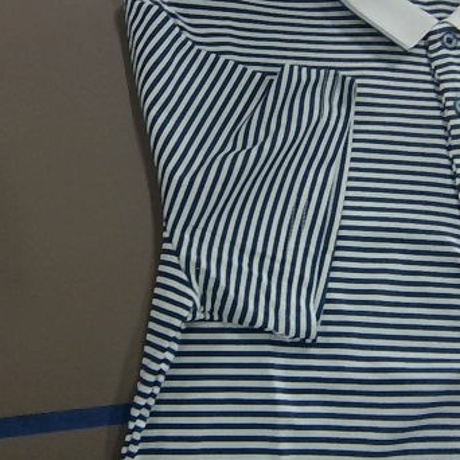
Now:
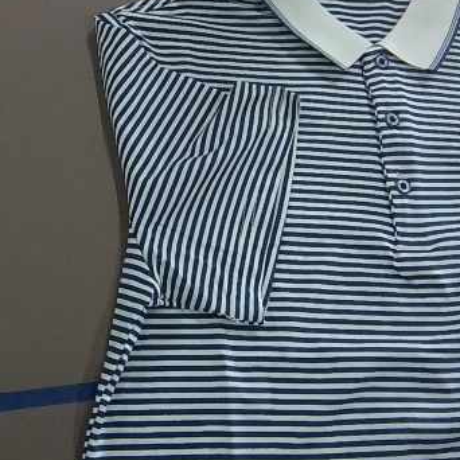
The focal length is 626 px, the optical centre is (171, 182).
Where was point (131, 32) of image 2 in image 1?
[164, 10]
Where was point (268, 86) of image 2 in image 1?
[319, 70]
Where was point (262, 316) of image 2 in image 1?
[315, 332]
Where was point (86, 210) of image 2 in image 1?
[117, 210]
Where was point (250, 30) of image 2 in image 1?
[299, 5]
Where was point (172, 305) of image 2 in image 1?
[213, 319]
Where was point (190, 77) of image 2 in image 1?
[230, 60]
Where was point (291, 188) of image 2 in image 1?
[346, 186]
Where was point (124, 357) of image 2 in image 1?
[160, 378]
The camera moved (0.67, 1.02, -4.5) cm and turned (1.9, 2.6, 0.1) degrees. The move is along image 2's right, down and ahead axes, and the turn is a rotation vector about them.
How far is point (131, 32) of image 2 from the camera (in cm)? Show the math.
Match in image 1: (164, 10)
Lens distortion: small
Without the rotation = (164, 10) rotated by (-1.9, -2.6, -0.1) degrees = (135, 32)
Parallax in x = 135 - 131 = 4 px, too small to triangulate
Depth by eye ≈ 44.7 cm
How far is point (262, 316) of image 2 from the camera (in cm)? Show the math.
Match in image 1: (315, 332)
Lens distortion: small
Without the rotation = (315, 332) rotated by (-1.9, -2.6, -0.1) degrees = (287, 352)
Parallax in y = 352 - 316 = 36 px
Pixels from centre = 352 - 182 = 170 px
Depth = (focal length * move down - pixels from centre * move ahead) / parallax = (626 * 1.02 - 170 * (-4.5)) / 36 = (638.52 - (-765)) / 36 = 1403.52 / 36 = 39.0 cm
